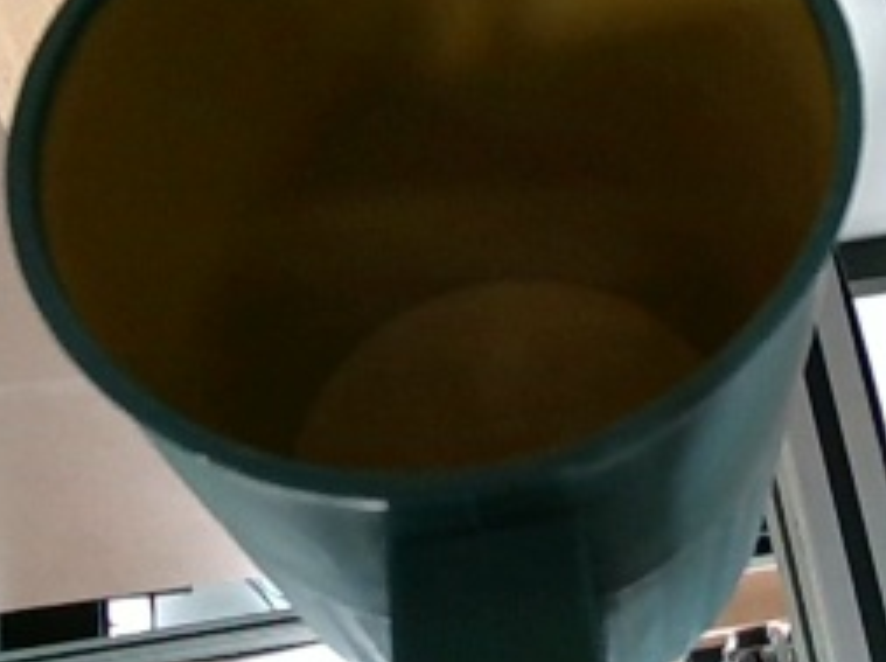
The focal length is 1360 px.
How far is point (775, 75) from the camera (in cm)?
14.9
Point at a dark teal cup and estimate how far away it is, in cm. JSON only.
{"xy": [432, 152], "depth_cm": 18.3}
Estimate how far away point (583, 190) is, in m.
0.191
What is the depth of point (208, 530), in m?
1.409
